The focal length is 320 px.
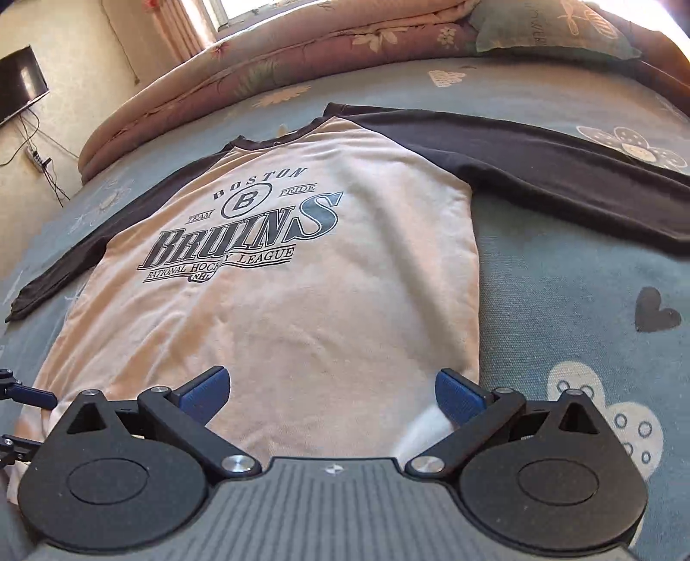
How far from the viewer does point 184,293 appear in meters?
0.25

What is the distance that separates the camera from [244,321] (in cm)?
20.7

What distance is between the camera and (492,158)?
9.79 inches

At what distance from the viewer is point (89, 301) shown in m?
0.30

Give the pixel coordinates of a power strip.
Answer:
[37, 159]

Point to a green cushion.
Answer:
(556, 30)

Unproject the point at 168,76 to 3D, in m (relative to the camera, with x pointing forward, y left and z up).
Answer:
(0.782, 0.555, 0.739)

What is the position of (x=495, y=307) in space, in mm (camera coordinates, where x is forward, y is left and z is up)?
(164, -90, -6)

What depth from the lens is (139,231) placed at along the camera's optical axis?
14.29 inches

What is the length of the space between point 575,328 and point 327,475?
0.514 feet

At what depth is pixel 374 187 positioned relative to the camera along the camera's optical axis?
0.25 meters

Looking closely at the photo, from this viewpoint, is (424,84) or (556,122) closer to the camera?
(556,122)

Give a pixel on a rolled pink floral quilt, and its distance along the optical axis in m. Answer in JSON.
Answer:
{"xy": [268, 56], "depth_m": 0.704}

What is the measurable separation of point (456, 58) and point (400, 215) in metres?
0.65

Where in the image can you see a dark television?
(19, 82)

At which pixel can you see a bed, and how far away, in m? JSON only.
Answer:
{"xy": [560, 268], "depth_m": 0.161}

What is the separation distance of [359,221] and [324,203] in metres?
0.05

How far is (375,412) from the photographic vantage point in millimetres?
142

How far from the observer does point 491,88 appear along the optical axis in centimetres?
38.2

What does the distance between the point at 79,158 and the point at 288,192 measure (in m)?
1.52

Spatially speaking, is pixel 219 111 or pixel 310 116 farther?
pixel 219 111
